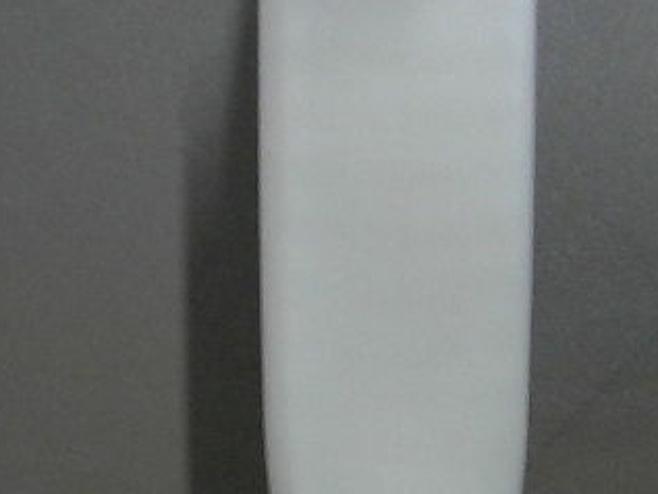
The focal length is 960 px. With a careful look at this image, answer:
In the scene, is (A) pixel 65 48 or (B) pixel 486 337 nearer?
(B) pixel 486 337

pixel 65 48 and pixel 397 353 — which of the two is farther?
pixel 65 48

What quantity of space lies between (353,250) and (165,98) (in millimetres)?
100

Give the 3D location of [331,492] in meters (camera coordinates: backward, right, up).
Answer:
(-0.129, 0.000, -0.033)

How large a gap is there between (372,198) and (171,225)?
9.2 cm

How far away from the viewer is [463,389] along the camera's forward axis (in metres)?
0.130

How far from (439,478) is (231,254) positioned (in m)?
0.096

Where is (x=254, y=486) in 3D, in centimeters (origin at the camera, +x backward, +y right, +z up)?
(-20.8, -1.6, -5.3)

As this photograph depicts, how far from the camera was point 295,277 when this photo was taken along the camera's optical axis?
131 millimetres

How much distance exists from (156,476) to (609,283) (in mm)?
108

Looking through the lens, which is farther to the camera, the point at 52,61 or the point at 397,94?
the point at 52,61

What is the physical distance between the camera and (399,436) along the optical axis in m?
0.129

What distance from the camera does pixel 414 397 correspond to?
13.0 cm

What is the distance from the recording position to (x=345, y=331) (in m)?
0.130

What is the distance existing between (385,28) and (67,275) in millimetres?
111

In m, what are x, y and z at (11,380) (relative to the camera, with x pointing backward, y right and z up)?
(-0.212, -0.071, -0.030)

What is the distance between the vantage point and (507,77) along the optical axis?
133 millimetres

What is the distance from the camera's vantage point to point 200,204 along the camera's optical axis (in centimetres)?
21.4

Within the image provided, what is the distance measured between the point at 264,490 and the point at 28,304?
0.067 meters

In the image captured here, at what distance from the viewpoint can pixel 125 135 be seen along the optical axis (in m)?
0.216

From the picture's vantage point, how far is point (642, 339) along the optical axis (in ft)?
0.684
